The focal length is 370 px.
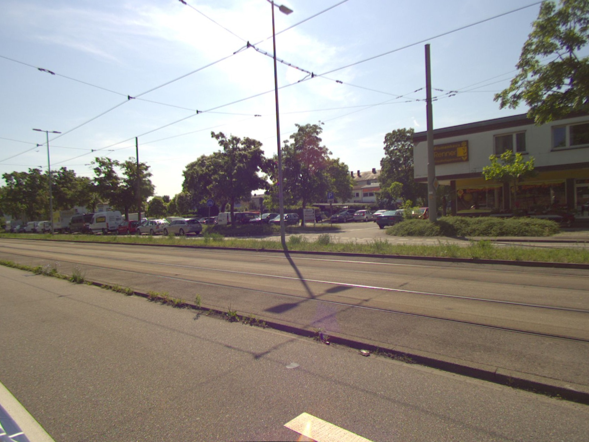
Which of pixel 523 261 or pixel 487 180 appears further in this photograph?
pixel 487 180

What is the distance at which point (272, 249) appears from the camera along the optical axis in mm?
14470

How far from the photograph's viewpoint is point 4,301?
7186 millimetres

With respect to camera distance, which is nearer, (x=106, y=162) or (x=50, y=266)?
(x=50, y=266)

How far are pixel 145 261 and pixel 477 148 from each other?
895 inches

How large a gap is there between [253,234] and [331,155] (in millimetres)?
11235

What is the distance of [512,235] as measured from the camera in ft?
58.1

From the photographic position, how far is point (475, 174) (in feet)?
84.9

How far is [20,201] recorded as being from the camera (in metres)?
69.1

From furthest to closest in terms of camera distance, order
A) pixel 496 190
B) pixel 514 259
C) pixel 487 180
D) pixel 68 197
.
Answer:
pixel 68 197 → pixel 496 190 → pixel 487 180 → pixel 514 259

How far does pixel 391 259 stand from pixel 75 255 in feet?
48.8

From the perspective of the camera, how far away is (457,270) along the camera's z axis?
8.98 meters

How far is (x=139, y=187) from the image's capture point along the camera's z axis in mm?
43824

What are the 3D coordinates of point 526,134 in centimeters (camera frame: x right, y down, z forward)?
(1466, -532, 2394)

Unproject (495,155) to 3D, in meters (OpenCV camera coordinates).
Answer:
(13.36, -4.25, 25.14)

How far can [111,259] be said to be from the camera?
582 inches

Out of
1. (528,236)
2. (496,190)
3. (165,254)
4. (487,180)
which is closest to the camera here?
(165,254)

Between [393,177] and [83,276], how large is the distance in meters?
53.5

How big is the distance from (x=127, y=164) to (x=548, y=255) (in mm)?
44523

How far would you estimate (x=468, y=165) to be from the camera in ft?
85.7

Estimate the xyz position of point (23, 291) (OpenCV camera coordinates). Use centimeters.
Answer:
(-637, 160, 833)

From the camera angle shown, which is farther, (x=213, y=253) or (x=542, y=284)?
(x=213, y=253)

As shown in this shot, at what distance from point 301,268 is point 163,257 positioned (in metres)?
7.17
